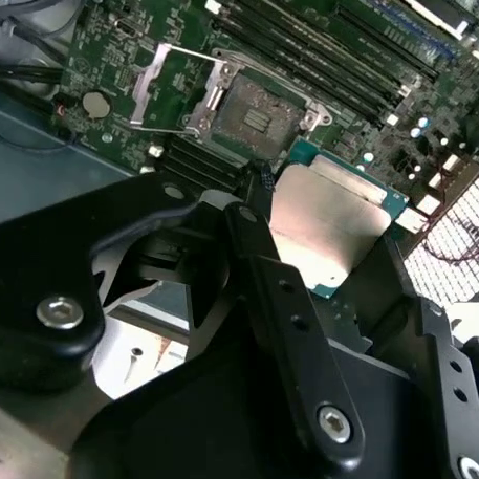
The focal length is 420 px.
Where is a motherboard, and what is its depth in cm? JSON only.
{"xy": [225, 83], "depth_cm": 30.9}
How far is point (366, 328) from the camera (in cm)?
14.0
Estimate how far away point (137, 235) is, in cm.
9.4
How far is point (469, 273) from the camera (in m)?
0.269
